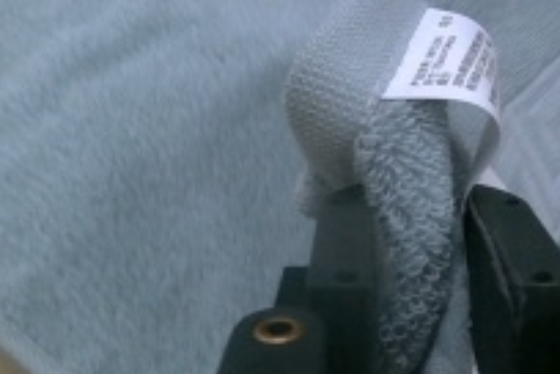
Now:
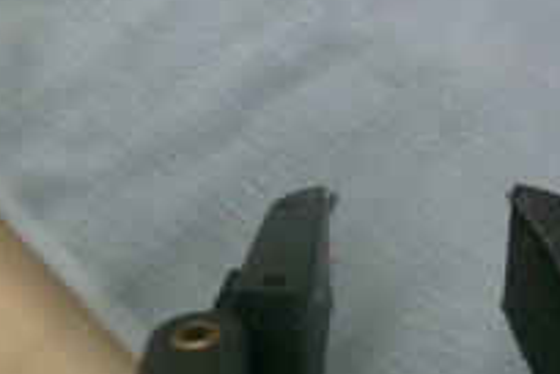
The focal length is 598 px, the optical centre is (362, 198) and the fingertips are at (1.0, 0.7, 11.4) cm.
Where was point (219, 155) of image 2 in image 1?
[28, 127]
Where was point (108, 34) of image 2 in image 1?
out of view
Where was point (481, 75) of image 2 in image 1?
[307, 46]
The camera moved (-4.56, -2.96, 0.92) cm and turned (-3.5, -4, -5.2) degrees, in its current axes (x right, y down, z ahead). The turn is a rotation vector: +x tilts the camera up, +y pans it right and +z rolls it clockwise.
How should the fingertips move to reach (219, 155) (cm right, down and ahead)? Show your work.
In image 1: (28, 127)
Lens distortion: small
With the camera's turn undone = (28, 127) rotated by (3.5, 4, 5.2) degrees = (87, 65)
Shift in x = 87 - 219 = -132 px
Pixels from centre = 87 - 362 = -275 px
Depth = (focal length · move right - pixels from centre · move ahead) / shift = (598 · (-4.56) - (-275) · 0.92) / (-132) = (-2726.88 - (-253)) / (-132) = -2473.88 / (-132) = 18.7 cm
Right of the camera = (x - centre x) · depth / focal length = (219 - 362) · 18.7 / 598 = -4.5 cm
Down from the camera = (y - centre y) · depth / focal length = (155 - 198) · 18.7 / 598 = -1.3 cm
Offset = (right, down, depth) - fingertips = (-4.5, -1.3, 18.7) - (1.0, 0.7, 11.4) = (-5.5, -2.0, 7.3) cm
Between the fingers? no
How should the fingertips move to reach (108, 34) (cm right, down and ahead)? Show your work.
In image 1: out of view, so can't triangulate
Depth ≈ 20.7 cm
Right of the camera = (x - centre x) · depth / focal length = (108 - 362) · 20.7 / 598 = -8.8 cm
Down from the camera = (y - centre y) · depth / focal length = (34 - 198) · 20.7 / 598 = -5.7 cm
Offset = (right, down, depth) - fingertips = (-8.8, -5.7, 20.7) - (1.0, 0.7, 11.4) = (-9.8, -6.4, 9.3) cm
Between the fingers? no
